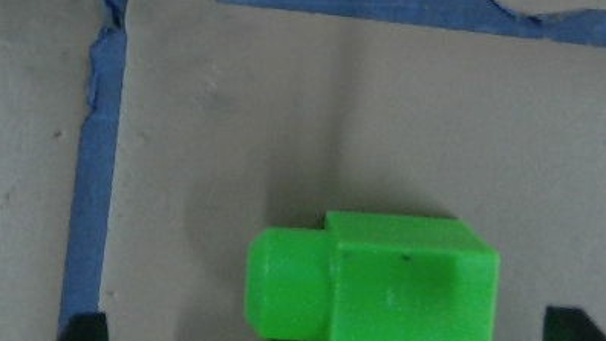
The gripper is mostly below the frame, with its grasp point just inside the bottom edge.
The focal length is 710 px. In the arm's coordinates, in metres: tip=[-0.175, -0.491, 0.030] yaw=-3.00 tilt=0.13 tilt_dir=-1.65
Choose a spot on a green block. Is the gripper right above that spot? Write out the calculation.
Green block: at (389, 331)
Where the gripper would land: (320, 322)
Gap right in the picture ≈ 0.015 m
Gap up in the picture ≈ -0.002 m
Picture right, in the arm's axes = (cos(yaw), sin(yaw)) = (cos(-3.00), sin(-3.00)) = (-0.990, -0.141)
Picture up, in the arm's axes = (-sin(yaw), cos(yaw)) = (0.141, -0.990)
Move = gap right × picture right + gap up × picture up = 0.015 × (-0.990, -0.141) + (-0.002) × (0.141, -0.990) = (-0.015, 0.000) m
Goal = tip + move = (-0.175, -0.491) + (-0.015, 0.000) = (-0.190, -0.491) m
Length of the move = √((-0.015)² + 0.000²) = 0.015 m
Lined up (within 0.02 m)? 0.015 < 0.02, so yes
